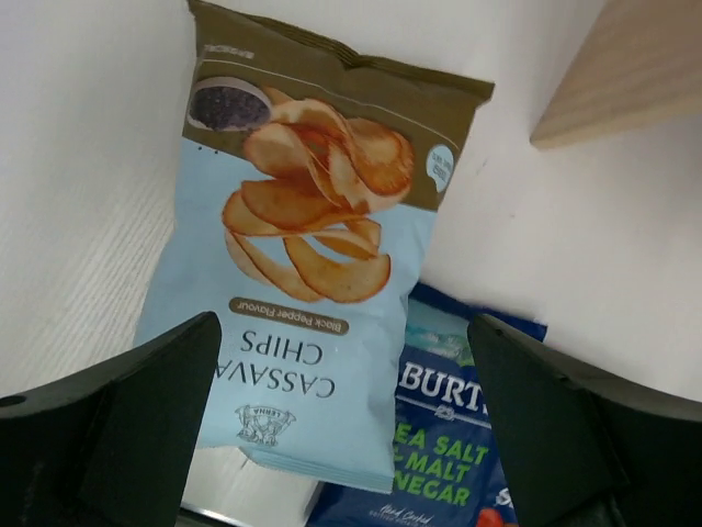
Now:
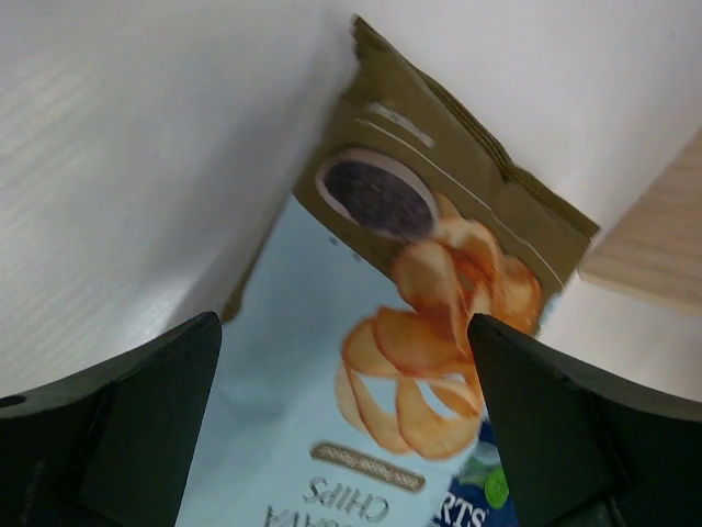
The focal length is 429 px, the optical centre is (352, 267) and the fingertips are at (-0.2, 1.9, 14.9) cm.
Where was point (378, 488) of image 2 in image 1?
[306, 335]
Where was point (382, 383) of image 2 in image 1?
[269, 242]
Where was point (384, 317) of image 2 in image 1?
[249, 189]
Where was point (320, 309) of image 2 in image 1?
[200, 196]
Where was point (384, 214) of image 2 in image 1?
[227, 116]
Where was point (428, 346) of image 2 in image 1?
[299, 204]
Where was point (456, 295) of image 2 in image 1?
[310, 158]
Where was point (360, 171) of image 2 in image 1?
[206, 94]
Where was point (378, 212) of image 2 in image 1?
[223, 116]
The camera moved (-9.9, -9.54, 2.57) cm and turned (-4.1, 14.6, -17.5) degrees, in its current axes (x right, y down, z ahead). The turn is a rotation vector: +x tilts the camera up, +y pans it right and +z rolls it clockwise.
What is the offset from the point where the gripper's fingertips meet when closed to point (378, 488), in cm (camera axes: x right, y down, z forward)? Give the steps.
Same point in image 1: (306, 335)
Lens distortion: small
Corrected for the turn = (306, 335) rotated by (4.1, -14.6, 17.5) degrees = (177, 272)
Parallax in y = 272 − 488 = -216 px
Pixels from centre = 272 − 267 = 5 px
Depth = (focal length × move down − pixels from centre × move ahead) ÷ parallax = (429 × (-9.54) − 5 × 2.57) ÷ (-216) = (-4092.66 − 12.85) ÷ (-216) = -4105.51 ÷ (-216) = 19.0 cm
Right of the camera = (x − centre x) × depth ÷ focal length = (378 − 352) × 19.0 ÷ 429 = 1.2 cm
Down from the camera = (y − centre y) × depth ÷ focal length = (488 − 267) × 19.0 ÷ 429 = 9.8 cm
From the fingertips = (right, down, depth) − fingertips = (1.2, 9.8, 19.0) − (-0.2, 1.9, 14.9) = (1.4, 7.9, 4.1) cm
Would closing now pinch that exact spot? no
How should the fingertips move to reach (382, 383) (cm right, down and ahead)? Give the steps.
Same point in image 1: (269, 242)
Lens distortion: small
Corrected for the turn = (269, 242) rotated by (4.1, -14.6, 17.5) degrees = (165, 164)
Parallax in y = 164 − 383 = -219 px
Pixels from centre = 164 − 267 = -103 px
Depth = (focal length × move down − pixels from centre × move ahead) ÷ parallax = (429 × (-9.54) − (-103) × 2.57) ÷ (-219) = (-4092.66 − (-264.71)) ÷ (-219) = -3827.95 ÷ (-219) = 17.5 cm
Right of the camera = (x − centre x) × depth ÷ focal length = (382 − 352) × 17.5 ÷ 429 = 1.2 cm
Down from the camera = (y − centre y) × depth ÷ focal length = (383 − 267) × 17.5 ÷ 429 = 4.7 cm
From the fingertips = (right, down, depth) − fingertips = (1.2, 4.7, 17.5) − (-0.2, 1.9, 14.9) = (1.4, 2.8, 2.6) cm
Would closing now pinch that exact spot? no
